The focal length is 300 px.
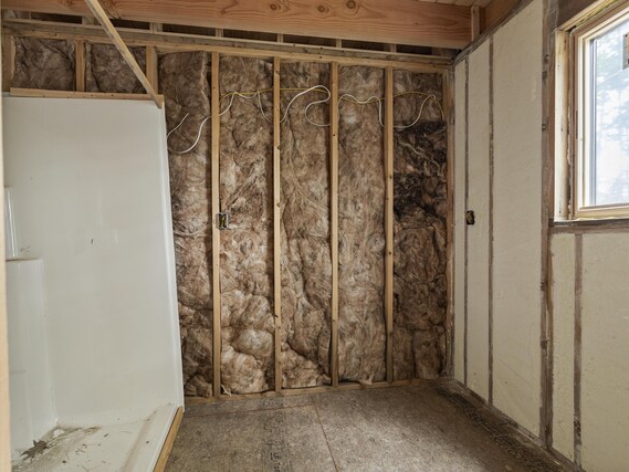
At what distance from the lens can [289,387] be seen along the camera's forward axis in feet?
7.33

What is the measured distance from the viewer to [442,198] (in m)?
2.35

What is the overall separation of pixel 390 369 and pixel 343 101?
2.06 metres

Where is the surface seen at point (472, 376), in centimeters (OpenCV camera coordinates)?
(110, 97, 212)

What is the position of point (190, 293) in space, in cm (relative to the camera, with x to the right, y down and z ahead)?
(-87, 40, 213)

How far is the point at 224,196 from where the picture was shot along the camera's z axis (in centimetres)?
215

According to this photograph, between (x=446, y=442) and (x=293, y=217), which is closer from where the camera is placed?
(x=446, y=442)

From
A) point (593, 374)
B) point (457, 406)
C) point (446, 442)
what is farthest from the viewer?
point (457, 406)

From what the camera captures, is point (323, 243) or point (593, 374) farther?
point (323, 243)

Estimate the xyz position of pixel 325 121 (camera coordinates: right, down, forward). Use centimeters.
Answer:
(8, -85, 225)

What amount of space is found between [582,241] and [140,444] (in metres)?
2.39

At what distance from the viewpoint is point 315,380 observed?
2.26m

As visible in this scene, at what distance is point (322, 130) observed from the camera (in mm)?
2250

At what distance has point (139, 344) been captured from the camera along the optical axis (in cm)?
185

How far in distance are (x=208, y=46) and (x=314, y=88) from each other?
778 millimetres

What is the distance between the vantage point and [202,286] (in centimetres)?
214

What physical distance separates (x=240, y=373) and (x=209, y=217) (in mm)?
1133

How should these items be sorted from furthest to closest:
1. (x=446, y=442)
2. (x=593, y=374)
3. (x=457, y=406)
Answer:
(x=457, y=406), (x=446, y=442), (x=593, y=374)

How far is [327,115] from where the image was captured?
2.25 metres

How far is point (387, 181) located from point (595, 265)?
1.28 meters

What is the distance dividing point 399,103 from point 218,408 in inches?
100

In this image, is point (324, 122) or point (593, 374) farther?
point (324, 122)

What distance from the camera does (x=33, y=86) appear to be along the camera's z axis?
1.97 m
